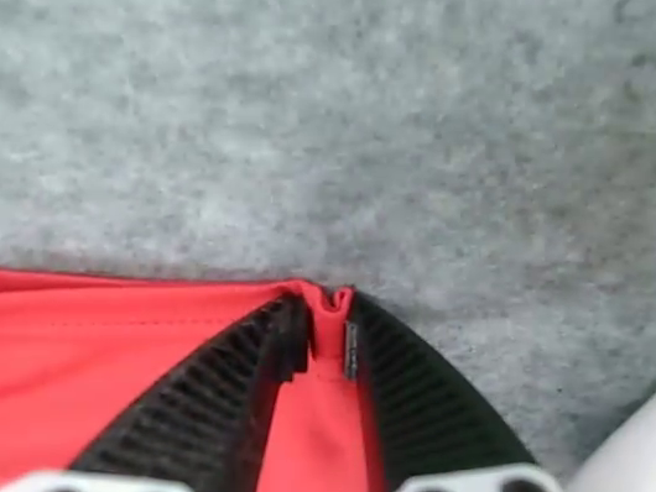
depth at the surface at <112, 344> (meters):
0.128
depth at the surface at <577, 179> (meters):
0.099
depth at the surface at <197, 284> (meters):
0.120
depth at the surface at <472, 57> (meters):
0.089
